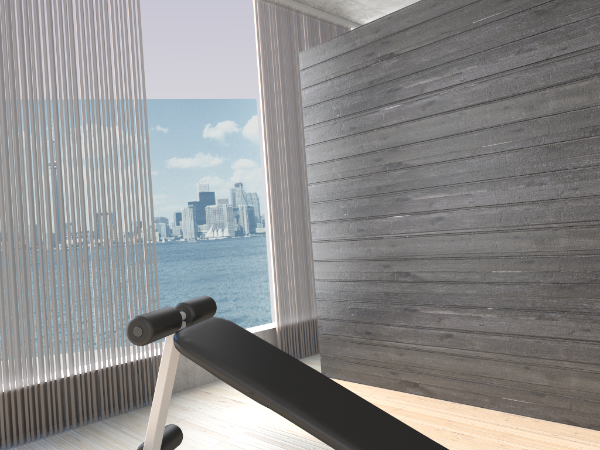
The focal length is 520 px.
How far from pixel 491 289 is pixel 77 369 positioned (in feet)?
7.17

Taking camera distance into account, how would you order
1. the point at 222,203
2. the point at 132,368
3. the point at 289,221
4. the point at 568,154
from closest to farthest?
the point at 568,154 → the point at 132,368 → the point at 289,221 → the point at 222,203

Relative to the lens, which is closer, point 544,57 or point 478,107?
point 544,57

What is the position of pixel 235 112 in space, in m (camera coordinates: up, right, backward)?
(7.12, -4.09, -32.80)

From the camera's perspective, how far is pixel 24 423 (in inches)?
102

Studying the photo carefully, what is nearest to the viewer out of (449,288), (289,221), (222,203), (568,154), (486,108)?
(568,154)

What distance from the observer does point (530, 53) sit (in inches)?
94.0

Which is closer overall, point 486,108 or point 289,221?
point 486,108

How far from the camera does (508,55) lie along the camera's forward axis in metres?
2.46

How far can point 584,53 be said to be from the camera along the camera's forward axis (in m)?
2.23

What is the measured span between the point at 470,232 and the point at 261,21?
2.28 metres

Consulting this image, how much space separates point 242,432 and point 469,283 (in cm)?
135

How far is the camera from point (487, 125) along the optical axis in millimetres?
2546

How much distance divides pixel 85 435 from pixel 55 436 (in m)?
0.16

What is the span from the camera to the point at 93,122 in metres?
2.91

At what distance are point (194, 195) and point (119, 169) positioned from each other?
15.2 feet

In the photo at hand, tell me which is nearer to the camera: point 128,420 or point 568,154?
point 568,154

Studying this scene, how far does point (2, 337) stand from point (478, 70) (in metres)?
2.67

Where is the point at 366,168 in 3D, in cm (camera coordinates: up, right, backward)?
(34, 39, -308)

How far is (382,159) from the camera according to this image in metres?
3.00

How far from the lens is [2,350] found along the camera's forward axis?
253cm

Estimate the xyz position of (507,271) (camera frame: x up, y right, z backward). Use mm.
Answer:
(-224, 1000, -2501)

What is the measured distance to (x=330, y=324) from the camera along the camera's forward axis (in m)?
3.34
